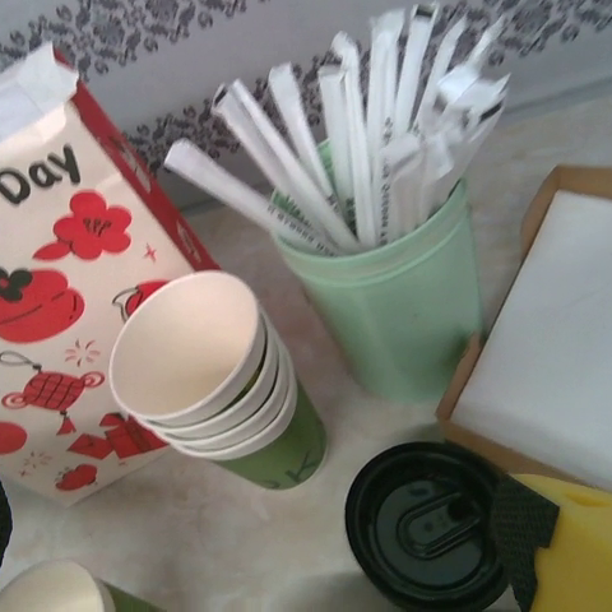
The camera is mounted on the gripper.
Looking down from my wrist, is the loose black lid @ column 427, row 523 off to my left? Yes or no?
no
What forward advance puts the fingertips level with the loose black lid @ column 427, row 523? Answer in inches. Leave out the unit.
5.3
